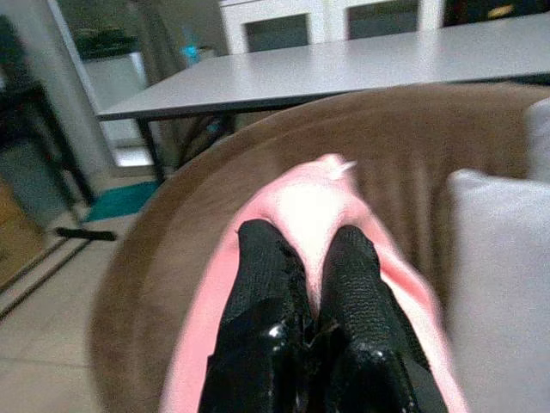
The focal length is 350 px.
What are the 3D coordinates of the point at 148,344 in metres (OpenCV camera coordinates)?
(-0.140, 0.155, 0.383)

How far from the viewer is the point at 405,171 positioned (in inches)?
19.30

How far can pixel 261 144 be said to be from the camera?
0.512 metres

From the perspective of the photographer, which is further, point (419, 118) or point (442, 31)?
point (442, 31)

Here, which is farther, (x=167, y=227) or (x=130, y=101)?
(x=130, y=101)

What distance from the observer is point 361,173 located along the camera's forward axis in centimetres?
49.7

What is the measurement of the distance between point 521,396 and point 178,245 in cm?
35.0

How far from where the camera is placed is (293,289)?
0.064 meters

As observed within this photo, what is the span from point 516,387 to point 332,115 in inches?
15.56

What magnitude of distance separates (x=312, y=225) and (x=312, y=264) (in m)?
0.010

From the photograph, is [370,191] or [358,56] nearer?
[370,191]

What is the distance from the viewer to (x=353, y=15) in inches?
44.28

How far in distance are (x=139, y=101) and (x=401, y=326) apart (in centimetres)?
84.2

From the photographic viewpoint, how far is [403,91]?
52.6 centimetres

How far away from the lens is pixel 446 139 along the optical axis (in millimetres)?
482

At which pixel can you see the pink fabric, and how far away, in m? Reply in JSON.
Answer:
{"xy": [309, 202], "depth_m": 0.086}

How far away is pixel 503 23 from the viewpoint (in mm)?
954

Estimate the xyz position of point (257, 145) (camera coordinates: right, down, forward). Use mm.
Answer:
(-27, -83, 511)
